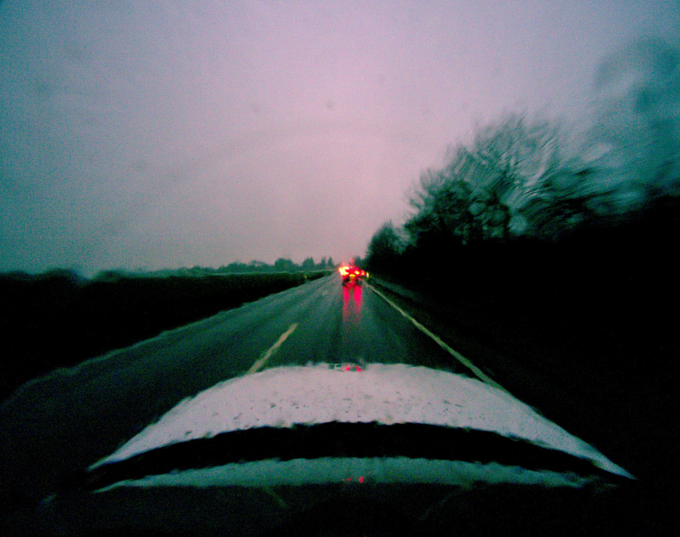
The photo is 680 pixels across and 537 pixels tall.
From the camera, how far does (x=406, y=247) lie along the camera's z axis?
2928cm

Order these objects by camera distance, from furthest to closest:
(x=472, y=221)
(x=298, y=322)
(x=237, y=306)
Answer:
(x=472, y=221)
(x=237, y=306)
(x=298, y=322)

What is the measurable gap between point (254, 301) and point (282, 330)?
26.2 ft

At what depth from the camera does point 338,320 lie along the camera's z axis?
7426mm

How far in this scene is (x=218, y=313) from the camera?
32.1 ft

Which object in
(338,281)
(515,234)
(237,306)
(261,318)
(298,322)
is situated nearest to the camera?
(298,322)

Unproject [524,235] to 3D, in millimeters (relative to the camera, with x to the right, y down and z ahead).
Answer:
(8701, -1494, 12304)

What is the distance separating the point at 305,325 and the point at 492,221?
14660mm

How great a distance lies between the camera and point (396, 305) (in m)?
10.3

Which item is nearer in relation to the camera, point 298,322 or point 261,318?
point 298,322

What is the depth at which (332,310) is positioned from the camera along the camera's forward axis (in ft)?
30.7

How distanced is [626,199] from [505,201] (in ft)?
27.3

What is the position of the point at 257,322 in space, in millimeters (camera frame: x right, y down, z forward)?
(-2591, 1635, 7535)

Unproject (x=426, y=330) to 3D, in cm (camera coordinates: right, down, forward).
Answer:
(199, 152, 618)

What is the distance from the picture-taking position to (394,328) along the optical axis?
20.7 ft

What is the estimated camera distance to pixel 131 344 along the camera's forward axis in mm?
5867

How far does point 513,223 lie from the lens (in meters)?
16.1

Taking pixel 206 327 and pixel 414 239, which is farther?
pixel 414 239

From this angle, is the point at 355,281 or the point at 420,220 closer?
the point at 420,220

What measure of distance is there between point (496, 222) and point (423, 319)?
422 inches

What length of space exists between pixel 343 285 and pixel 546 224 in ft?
52.8

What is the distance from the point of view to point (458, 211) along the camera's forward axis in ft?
54.0

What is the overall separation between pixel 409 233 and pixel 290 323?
14.5 m
